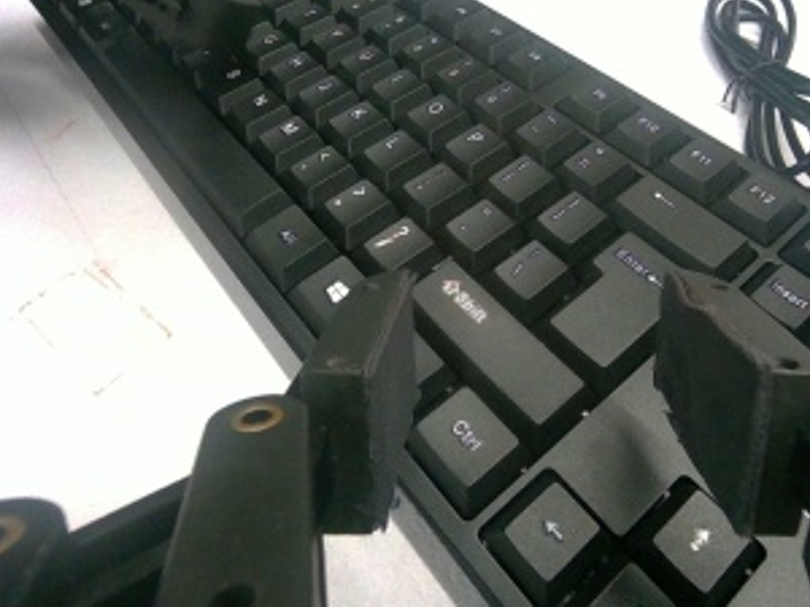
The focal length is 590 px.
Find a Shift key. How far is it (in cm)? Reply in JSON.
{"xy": [522, 381], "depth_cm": 12.5}
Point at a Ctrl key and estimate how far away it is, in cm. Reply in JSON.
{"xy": [463, 446], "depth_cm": 11.7}
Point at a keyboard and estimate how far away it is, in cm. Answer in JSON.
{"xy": [400, 138], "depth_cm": 17.0}
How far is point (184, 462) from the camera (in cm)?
13.7
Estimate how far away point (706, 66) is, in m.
0.223
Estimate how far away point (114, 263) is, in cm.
17.3
